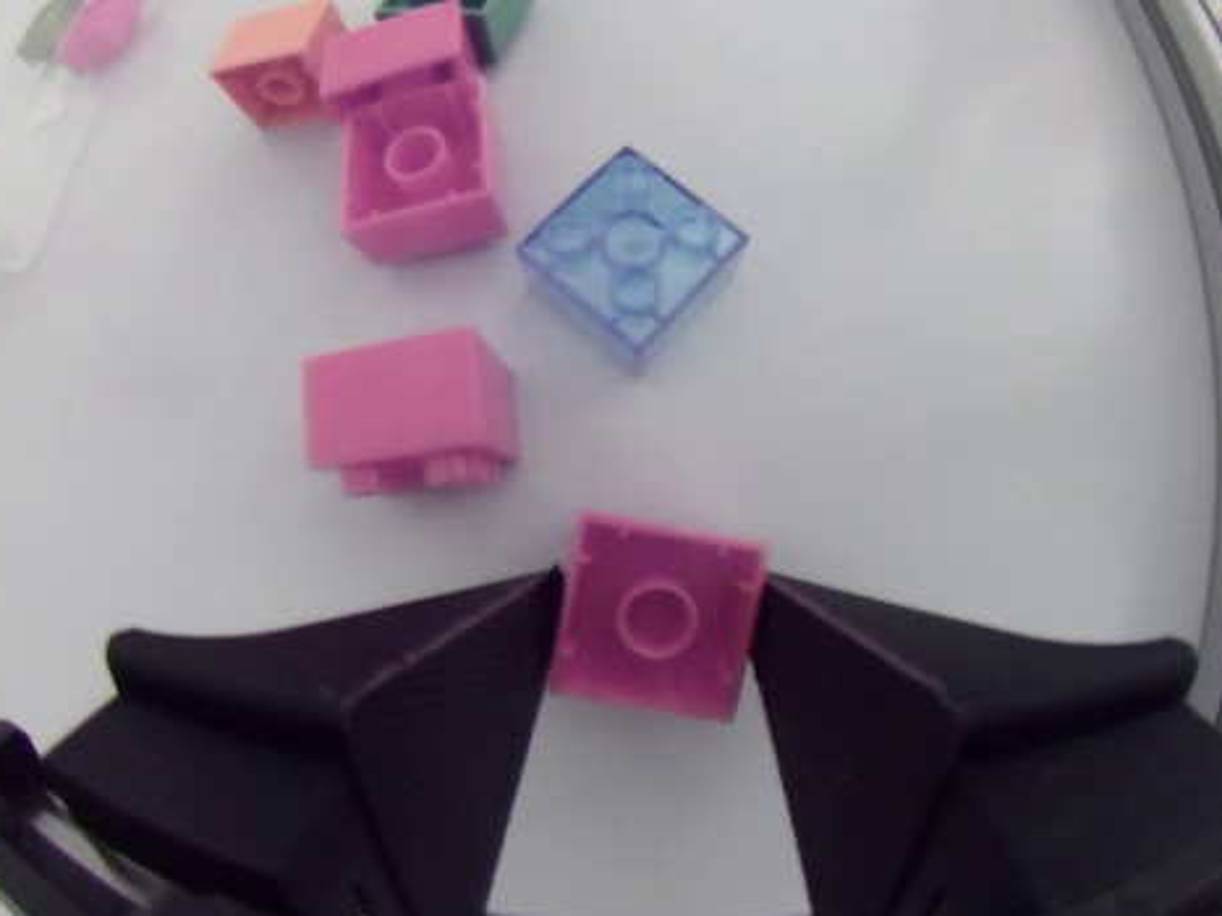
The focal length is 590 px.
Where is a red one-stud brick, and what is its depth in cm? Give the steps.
Location: (655, 608)
Edges: (566, 602), (751, 636)
Span in the image = √((751 − 566)² + (636 − 602)²) = 188 px
Real span ≈ 3.0 cm
Depth = focal length × real span / span in the image = 590 × 3.0 / 188 = 9.4 cm
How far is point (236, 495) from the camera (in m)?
0.11
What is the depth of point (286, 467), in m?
0.12
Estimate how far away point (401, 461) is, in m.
0.09
